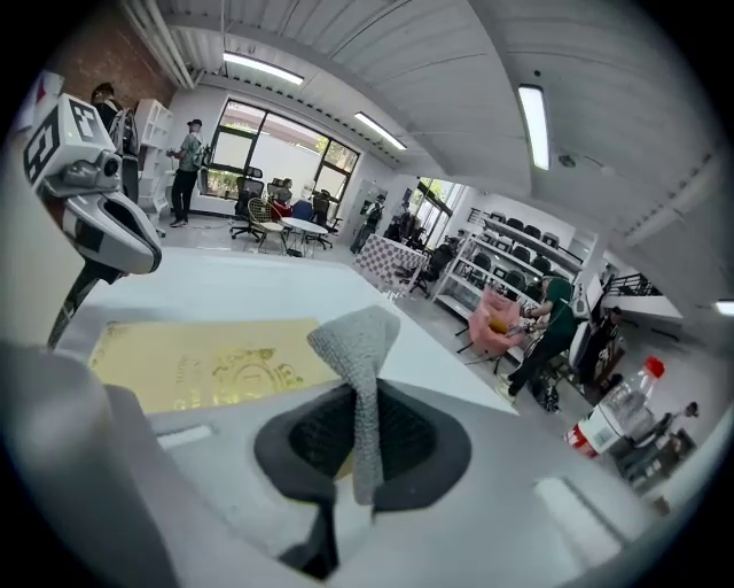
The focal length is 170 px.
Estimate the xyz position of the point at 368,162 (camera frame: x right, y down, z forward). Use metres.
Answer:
(0.045, -3.638, 4.209)

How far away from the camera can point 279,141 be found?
9.952 ft

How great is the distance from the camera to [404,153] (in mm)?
3811

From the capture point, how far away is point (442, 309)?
3.284 m

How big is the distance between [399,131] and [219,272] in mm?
4274

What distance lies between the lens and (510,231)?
2.422 meters

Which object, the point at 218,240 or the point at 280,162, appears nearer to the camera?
the point at 218,240

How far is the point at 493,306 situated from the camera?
7.195 feet

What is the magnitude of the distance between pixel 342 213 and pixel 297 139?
2.228 metres

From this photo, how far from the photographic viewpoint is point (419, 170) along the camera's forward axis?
4.189 metres

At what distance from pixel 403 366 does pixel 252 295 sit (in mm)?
286

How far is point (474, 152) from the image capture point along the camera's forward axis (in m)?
2.351

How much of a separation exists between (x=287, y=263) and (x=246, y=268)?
0.364 feet

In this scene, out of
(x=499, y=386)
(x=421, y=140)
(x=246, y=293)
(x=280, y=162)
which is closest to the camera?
(x=246, y=293)

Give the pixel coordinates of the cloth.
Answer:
(358, 345)

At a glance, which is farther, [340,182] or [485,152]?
[340,182]

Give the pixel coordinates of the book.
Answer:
(207, 362)

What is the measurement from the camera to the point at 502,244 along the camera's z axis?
2603mm

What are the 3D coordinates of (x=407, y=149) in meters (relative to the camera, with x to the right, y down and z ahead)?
(1.006, -3.524, 3.532)
